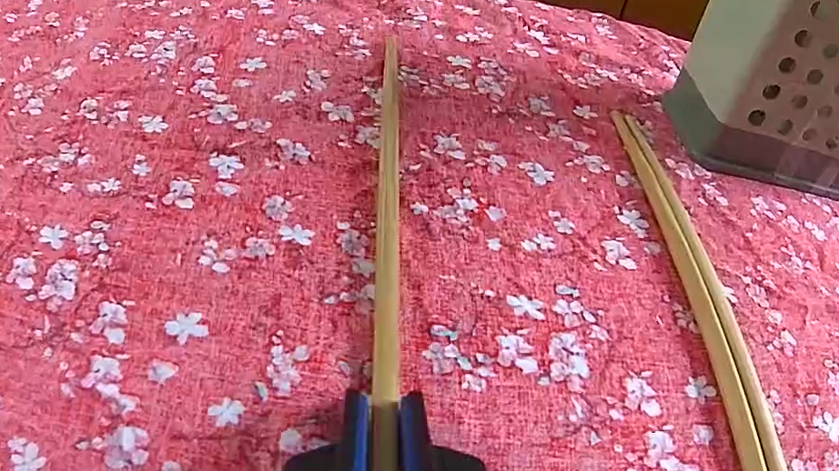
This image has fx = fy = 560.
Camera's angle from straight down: 43°
